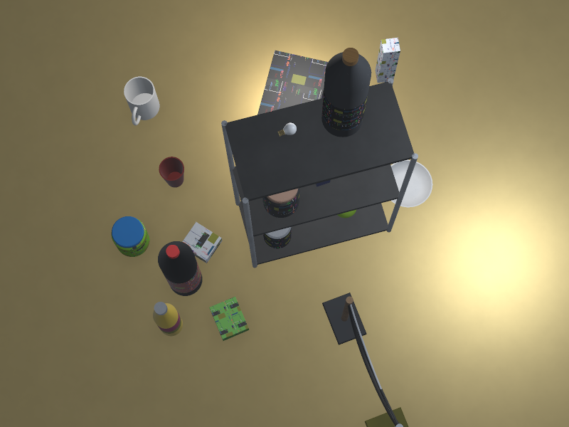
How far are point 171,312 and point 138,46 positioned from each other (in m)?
0.82

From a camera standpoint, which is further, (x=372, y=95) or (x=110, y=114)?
(x=110, y=114)

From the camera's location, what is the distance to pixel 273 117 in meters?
2.15

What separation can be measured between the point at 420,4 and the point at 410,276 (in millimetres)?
791

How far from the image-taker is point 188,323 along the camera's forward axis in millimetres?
2630

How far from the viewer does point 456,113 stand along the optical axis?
278.8 centimetres

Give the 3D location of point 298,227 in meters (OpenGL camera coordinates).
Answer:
(0.037, -0.037, -2.687)

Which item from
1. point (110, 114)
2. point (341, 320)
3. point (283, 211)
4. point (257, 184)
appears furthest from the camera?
point (110, 114)

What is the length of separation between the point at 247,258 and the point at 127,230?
0.32 m

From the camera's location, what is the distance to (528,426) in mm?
2552

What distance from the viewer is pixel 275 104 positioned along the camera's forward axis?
273.0cm

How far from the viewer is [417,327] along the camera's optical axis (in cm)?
262.4

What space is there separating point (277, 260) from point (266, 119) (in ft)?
2.01

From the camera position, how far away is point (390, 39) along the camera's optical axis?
8.652 ft

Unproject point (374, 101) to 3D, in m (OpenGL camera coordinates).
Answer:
(0.192, 0.239, -2.164)

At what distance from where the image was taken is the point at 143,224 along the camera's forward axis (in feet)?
8.60
